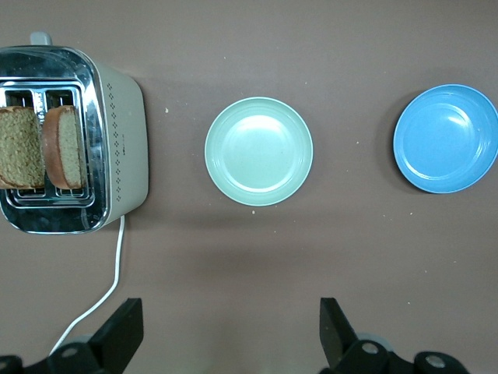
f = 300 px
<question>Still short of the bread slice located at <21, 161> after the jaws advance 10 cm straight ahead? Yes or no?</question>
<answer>Yes</answer>
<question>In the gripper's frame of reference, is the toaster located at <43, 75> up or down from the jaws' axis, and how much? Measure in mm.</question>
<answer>Up by 187 mm</answer>
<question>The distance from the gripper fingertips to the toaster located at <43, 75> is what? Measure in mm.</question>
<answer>390 mm</answer>
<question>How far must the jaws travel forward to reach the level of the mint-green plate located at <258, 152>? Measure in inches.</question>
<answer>16.4 in</answer>
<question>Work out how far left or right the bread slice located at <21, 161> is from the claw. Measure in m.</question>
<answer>Left by 0.289 m</answer>
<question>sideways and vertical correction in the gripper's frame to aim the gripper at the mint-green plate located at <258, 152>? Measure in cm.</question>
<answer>Right by 2.3 cm, up by 9.8 cm</answer>
